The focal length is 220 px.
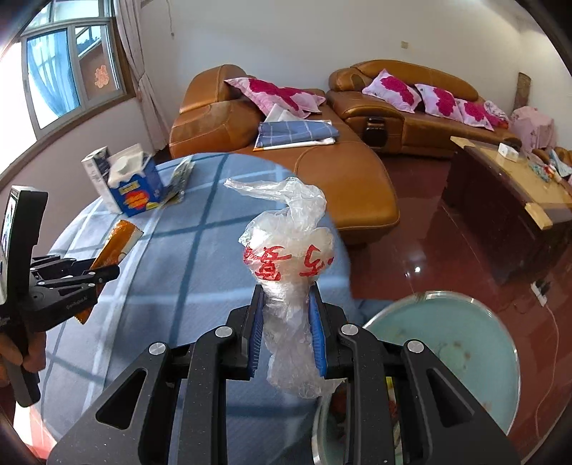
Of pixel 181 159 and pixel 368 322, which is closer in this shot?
pixel 368 322

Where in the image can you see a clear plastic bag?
(290, 250)

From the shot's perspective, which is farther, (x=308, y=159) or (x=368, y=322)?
(x=308, y=159)

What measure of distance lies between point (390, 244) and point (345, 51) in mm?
2134

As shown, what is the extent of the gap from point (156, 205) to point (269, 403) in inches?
13.42

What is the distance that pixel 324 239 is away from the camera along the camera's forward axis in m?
0.118

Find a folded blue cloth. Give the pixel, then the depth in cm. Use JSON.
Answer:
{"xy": [297, 132], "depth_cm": 97.2}

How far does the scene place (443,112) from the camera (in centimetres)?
143.0

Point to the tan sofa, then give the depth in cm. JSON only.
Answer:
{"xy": [286, 150], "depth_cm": 91.3}

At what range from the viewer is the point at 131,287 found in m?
0.216

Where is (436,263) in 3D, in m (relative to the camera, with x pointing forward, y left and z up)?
(0.888, -0.750, -0.137)

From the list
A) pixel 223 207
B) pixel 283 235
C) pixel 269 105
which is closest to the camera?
pixel 283 235

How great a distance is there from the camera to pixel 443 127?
132.2 centimetres

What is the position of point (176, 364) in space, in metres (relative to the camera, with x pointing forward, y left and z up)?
(0.061, 0.037, -0.045)

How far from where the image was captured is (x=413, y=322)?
0.187 metres

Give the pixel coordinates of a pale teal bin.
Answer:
[461, 343]

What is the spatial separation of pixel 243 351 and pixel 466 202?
142.5 cm

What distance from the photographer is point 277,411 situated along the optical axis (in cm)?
11.7

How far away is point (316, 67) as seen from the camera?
1.848 meters

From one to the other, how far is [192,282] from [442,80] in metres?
2.847

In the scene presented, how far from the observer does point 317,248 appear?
0.375ft
